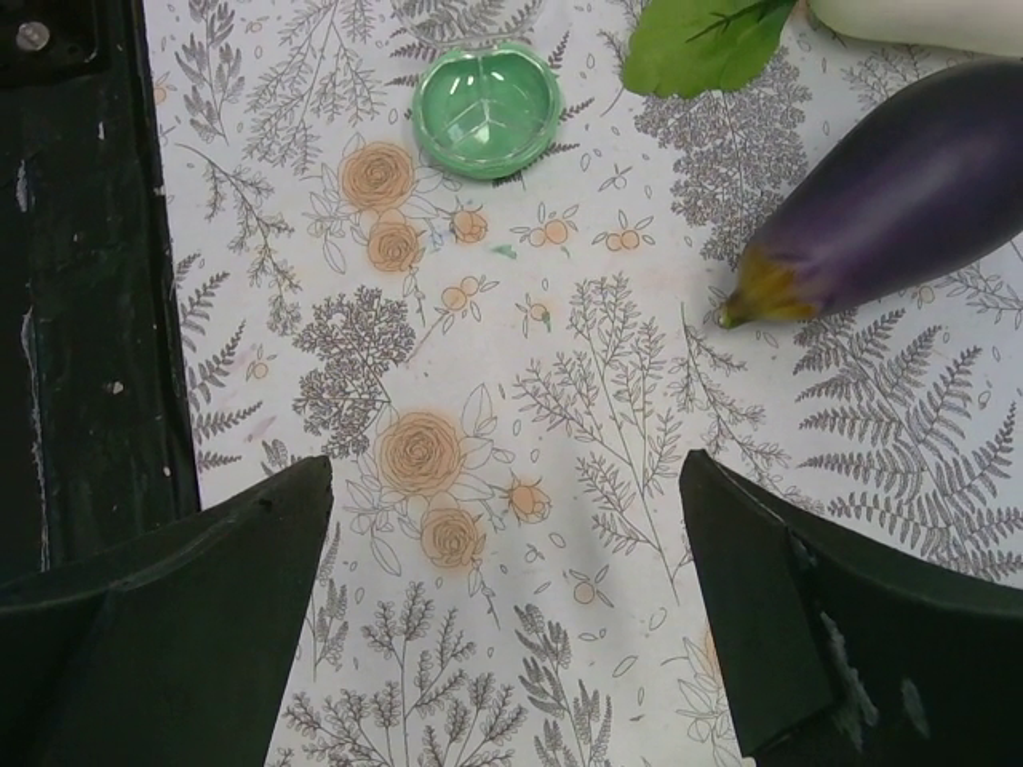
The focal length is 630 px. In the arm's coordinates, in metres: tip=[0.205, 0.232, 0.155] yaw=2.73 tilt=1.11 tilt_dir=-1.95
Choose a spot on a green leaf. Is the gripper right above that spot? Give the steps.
Green leaf: pixel (691, 47)
Spot straight below the gripper: (526, 505)
Offset right in the picture ≈ 0.085 m
Offset up in the picture ≈ 0.230 m
Picture right, in the arm's axes = (cos(yaw), sin(yaw)) = (cos(2.73), sin(2.73)) = (-0.916, 0.400)
Picture up, in the arm's axes = (-sin(yaw), cos(yaw)) = (-0.400, -0.916)
Move = offset right · picture right + offset up · picture up = 0.085 · (-0.916, 0.400) + 0.230 · (-0.400, -0.916) = (-0.170, -0.177) m
New position = tip + move = (0.205, 0.232) + (-0.170, -0.177) = (0.035, 0.055) m
Length of the move = √((-0.170)² + (-0.177)²) = 0.245 m
Lined up (within 0.02 m)? 0.245 ≥ 0.02, so no
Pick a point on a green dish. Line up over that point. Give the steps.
Green dish: pixel (485, 107)
Spot straight below the gripper: (526, 505)
Offset right in the picture ≈ -0.021 m
Offset up in the picture ≈ 0.201 m
Picture right, in the arm's axes = (cos(yaw), sin(yaw)) = (cos(2.73), sin(2.73)) = (-0.916, 0.400)
Picture up, in the arm's axes = (-sin(yaw), cos(yaw)) = (-0.400, -0.916)
Move = offset right · picture right + offset up · picture up = -0.021 · (-0.916, 0.400) + 0.201 · (-0.400, -0.916) = (-0.061, -0.193) m
New position = tip + move = (0.205, 0.232) + (-0.061, -0.193) = (0.144, 0.039) m
Length of the move = √((-0.061)² + (-0.193)²) = 0.202 m
Lined up to begin with (within 0.02 m)? 0.202 ≥ 0.02, so no
